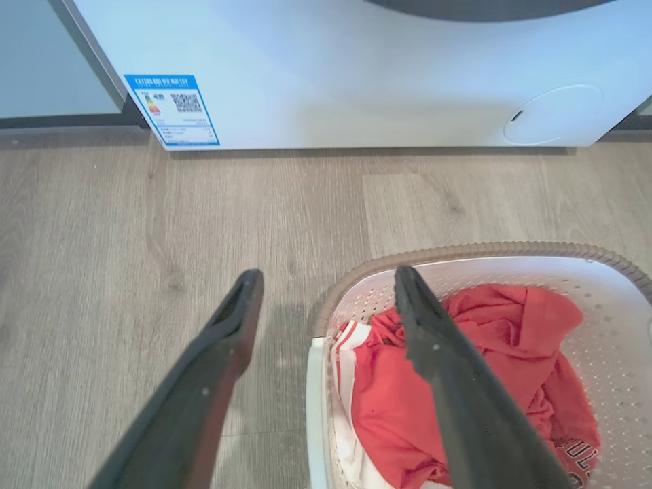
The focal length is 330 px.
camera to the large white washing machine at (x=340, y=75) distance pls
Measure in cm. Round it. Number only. 32
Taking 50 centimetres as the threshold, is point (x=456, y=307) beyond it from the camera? No.
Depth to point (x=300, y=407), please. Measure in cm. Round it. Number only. 36
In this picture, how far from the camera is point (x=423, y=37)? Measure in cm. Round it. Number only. 28
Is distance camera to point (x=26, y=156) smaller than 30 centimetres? No.
